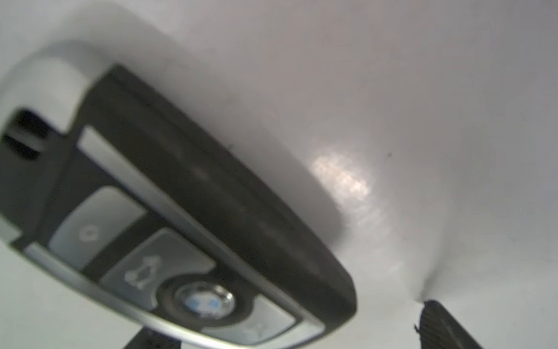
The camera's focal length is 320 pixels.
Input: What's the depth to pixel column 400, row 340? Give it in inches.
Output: 4.6
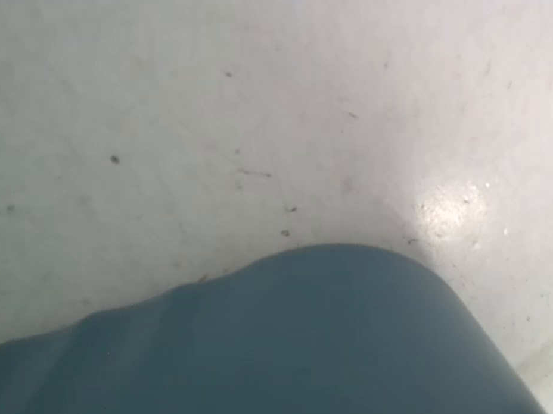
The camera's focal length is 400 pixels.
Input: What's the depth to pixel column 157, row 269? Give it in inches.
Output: 3.7
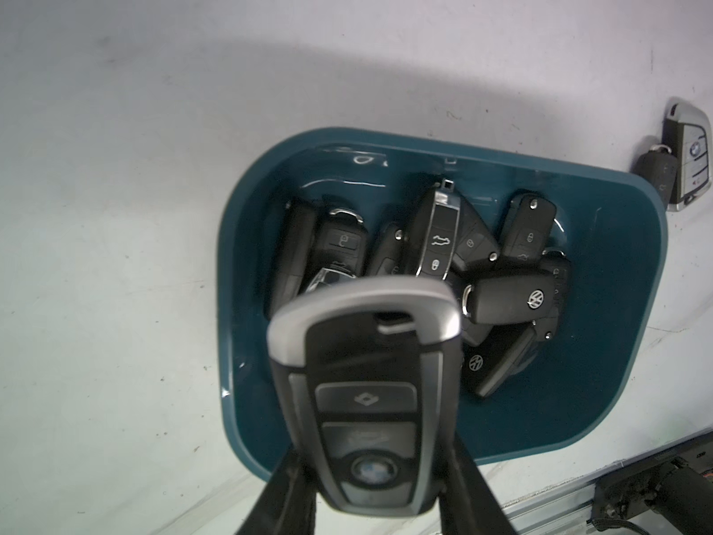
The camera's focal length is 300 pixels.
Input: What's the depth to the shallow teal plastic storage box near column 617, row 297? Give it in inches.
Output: 7.4
